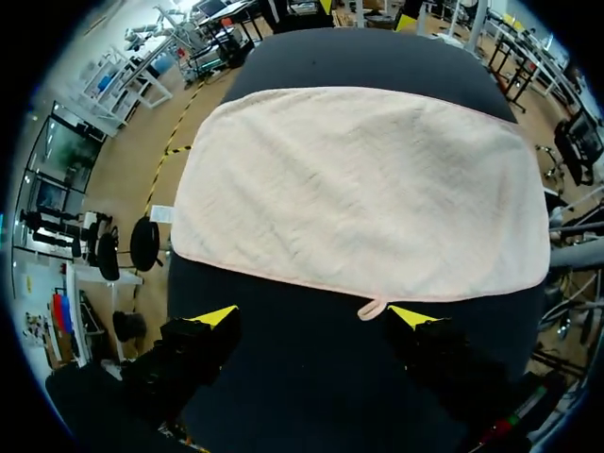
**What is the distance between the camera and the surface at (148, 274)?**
Approximately 120.9 cm.

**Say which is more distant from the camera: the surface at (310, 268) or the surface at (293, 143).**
The surface at (293, 143) is deeper.

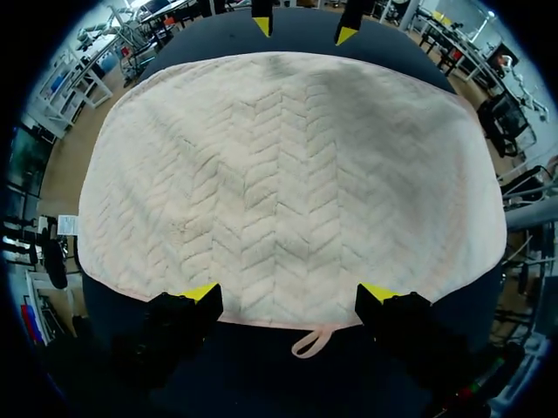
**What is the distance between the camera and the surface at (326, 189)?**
Approximately 15.0 cm.

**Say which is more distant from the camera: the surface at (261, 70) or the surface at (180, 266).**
The surface at (261, 70) is deeper.

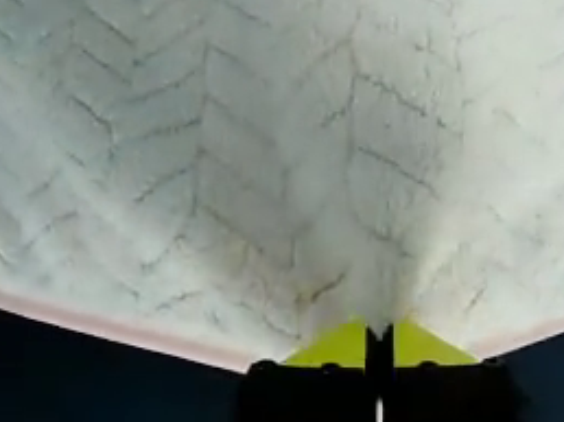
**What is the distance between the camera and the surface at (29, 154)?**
Approximately 16.0 cm.

